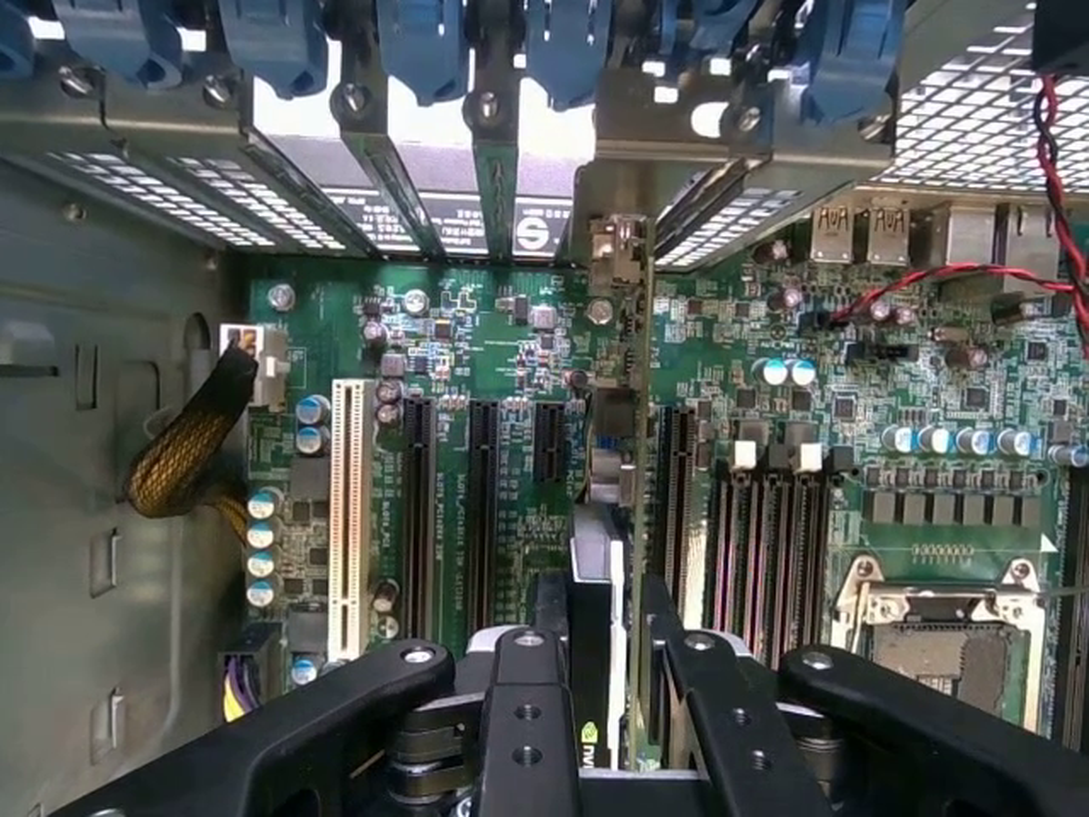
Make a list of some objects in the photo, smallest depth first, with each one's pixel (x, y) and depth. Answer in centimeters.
- blue plastic clip: [138, 41]; 8.9 cm
- blue plastic clip: [283, 43]; 8.9 cm
- blue plastic clip: [424, 45]; 9.0 cm
- blue plastic clip: [567, 41]; 9.1 cm
- blue plastic clip: [848, 51]; 9.2 cm
- black braided cable: [179, 472]; 14.7 cm
- white power connector: [267, 346]; 19.3 cm
- white PCI slot: [353, 421]; 20.1 cm
- black PCIe slot: [419, 422]; 21.2 cm
- black PCIe slot: [550, 421]; 21.4 cm
- black PCIe slot: [480, 497]; 21.5 cm
- black PCIe slot: [674, 475]; 21.5 cm
- black PCIe slot: [768, 545]; 22.0 cm
- green motherboard: [895, 491]; 22.1 cm

